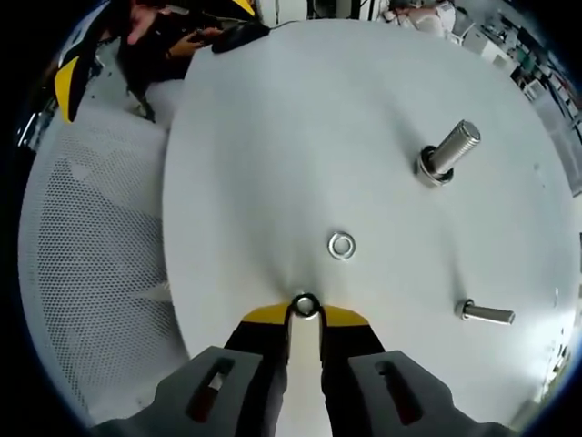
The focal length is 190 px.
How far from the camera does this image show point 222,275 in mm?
133

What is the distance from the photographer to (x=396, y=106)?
0.520ft

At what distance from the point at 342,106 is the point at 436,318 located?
20.7 cm

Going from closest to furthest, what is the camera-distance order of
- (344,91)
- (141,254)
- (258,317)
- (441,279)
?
(258,317) → (441,279) → (141,254) → (344,91)

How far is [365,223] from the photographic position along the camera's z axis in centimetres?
13.3

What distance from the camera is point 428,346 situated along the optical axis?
0.342ft

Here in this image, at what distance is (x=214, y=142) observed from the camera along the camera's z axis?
163 mm

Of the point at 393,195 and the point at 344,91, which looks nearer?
the point at 393,195

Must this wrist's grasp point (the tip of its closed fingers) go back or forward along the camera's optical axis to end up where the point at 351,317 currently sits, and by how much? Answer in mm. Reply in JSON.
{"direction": "back", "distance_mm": 38}

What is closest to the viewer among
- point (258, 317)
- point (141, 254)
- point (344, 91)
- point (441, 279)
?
point (258, 317)

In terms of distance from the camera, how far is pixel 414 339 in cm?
10.8

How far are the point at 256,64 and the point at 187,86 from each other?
111mm

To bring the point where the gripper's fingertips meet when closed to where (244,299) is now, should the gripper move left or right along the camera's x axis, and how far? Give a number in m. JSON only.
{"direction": "left", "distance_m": 0.043}

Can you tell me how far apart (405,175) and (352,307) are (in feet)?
0.367

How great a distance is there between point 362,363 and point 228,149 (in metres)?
0.180

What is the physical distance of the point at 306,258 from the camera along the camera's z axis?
13.1 centimetres

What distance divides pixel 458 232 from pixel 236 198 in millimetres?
190

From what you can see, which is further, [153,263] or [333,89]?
[333,89]

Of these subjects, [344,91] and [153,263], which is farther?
[344,91]

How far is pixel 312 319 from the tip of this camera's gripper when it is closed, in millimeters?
9

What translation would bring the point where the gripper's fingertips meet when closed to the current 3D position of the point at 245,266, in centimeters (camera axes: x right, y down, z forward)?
(-4.2, -3.0, 0.8)

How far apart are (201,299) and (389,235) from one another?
151 millimetres

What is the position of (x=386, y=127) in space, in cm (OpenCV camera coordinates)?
(8.2, -9.0, 15.2)

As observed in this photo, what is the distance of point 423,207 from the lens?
0.433 feet

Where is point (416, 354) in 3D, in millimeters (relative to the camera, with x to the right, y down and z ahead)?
(93, 104, 104)

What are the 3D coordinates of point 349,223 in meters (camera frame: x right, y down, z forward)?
(0.036, 0.001, 0.134)

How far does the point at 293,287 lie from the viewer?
127mm
